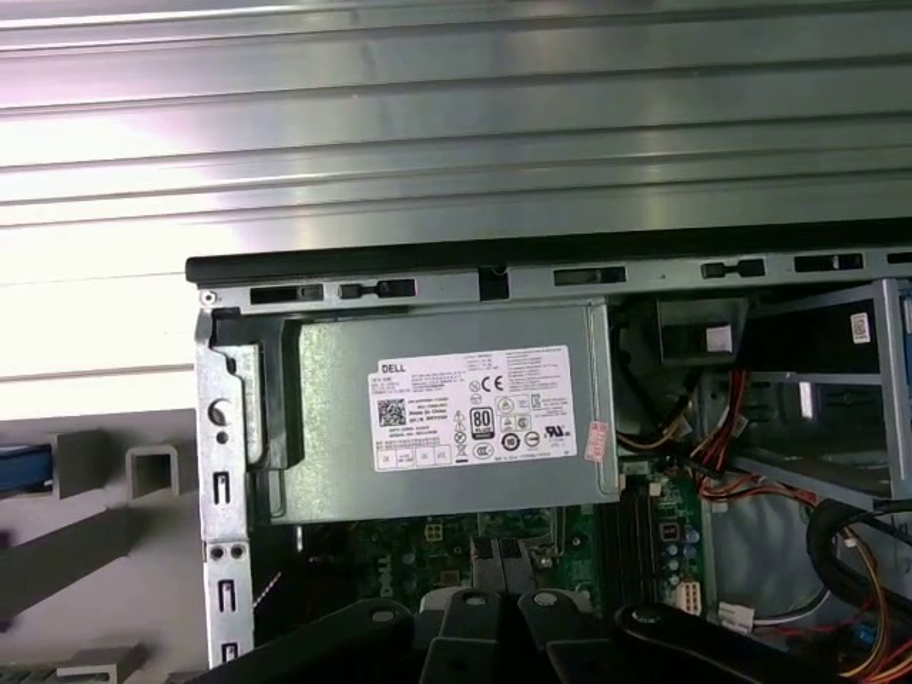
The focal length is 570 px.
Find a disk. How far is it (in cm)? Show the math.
Location: (16, 469)
Edges: (26, 445), (26, 492)
Span in pixels = 492 − 445 = 47 px
Actual span ≈ 2.6 cm
Depth = focal length × actual span ÷ span in pixels = 570 × 2.6 ÷ 47 = 31.5 cm
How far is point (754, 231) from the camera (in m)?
0.211
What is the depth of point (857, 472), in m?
0.258
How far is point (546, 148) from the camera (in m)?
0.383
